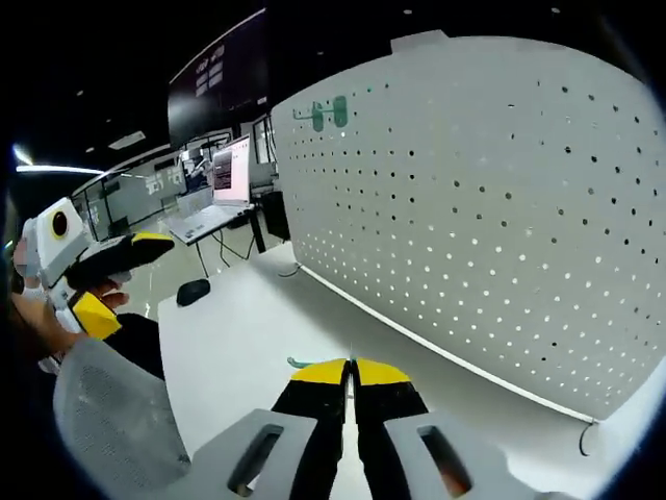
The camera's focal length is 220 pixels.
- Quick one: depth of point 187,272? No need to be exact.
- 226 cm
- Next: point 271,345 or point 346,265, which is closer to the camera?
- Point 271,345
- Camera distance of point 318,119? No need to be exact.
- 28 cm
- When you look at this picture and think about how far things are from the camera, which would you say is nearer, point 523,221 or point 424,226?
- Point 523,221
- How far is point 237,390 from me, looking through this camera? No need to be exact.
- 24 cm
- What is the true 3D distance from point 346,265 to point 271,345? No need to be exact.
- 18 cm
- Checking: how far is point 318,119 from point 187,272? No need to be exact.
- 283 cm
